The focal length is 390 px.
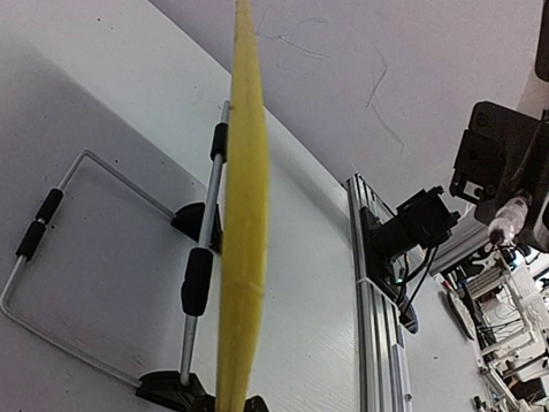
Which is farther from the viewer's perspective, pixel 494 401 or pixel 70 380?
pixel 494 401

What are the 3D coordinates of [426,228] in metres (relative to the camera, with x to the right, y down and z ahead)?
(0.237, 0.034, 0.581)

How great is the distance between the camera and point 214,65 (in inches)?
25.41

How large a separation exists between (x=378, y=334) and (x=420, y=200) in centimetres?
22.2

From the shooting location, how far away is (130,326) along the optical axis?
23.8cm

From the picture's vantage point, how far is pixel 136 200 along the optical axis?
311mm

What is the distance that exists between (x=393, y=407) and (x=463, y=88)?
0.575 m

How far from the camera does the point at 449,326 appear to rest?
2.549 feet

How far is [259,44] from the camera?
67.0 centimetres

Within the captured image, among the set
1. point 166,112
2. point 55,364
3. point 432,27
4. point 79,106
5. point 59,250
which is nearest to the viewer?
point 55,364

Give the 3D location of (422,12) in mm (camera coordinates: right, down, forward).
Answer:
(273, -344, 613)

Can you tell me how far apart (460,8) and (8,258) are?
750 millimetres

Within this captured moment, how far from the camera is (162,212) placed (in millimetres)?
328

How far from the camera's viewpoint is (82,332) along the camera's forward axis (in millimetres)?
208

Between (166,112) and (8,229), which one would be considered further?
(166,112)

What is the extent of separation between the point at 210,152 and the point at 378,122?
41.1cm

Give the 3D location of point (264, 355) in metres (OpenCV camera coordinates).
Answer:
(-0.007, 0.127, 0.318)

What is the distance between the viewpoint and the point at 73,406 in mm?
174

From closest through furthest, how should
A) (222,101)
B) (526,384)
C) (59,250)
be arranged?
(59,250) < (222,101) < (526,384)

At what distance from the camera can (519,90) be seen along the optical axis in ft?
2.150

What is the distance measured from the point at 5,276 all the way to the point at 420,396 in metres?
0.521

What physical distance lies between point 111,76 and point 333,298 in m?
0.369

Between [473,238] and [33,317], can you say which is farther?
[473,238]
